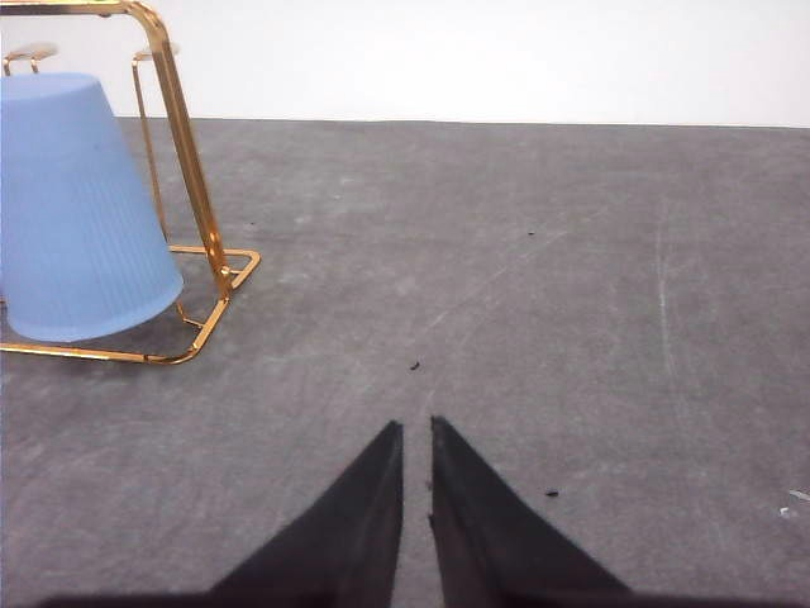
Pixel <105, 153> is 5 inches above the tabletop.
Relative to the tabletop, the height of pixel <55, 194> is 4 inches.
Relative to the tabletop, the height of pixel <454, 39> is 4 inches.
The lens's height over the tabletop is 8 inches.
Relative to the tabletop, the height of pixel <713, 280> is 0 inches.
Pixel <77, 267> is 3 inches above the tabletop.
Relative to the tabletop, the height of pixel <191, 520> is 0 inches.
